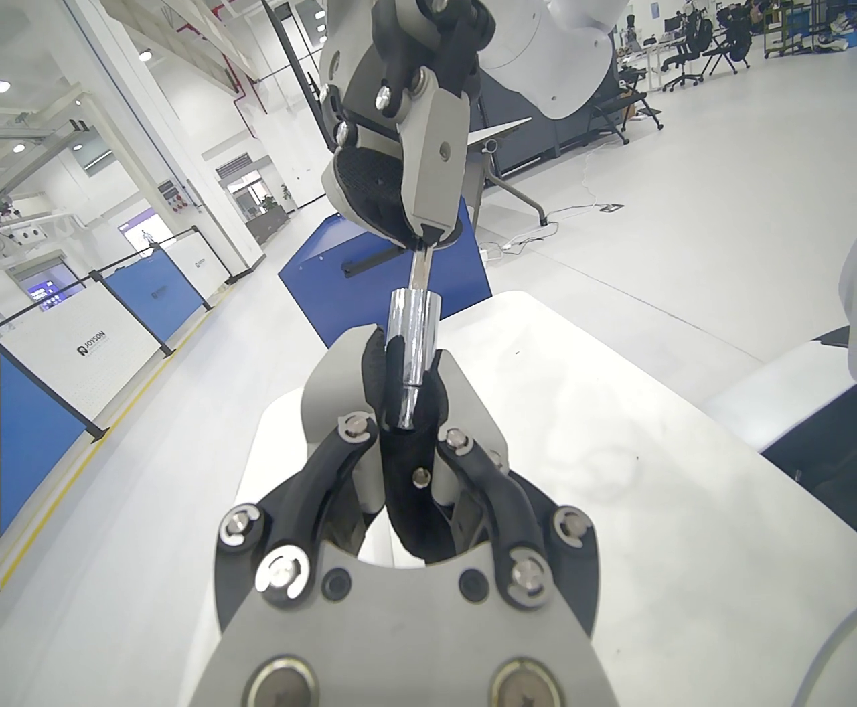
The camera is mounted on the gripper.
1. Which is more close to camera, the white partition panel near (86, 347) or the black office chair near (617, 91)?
The white partition panel.
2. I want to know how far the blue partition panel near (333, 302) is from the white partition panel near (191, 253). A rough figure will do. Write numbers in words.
Five hundred seventy centimetres.
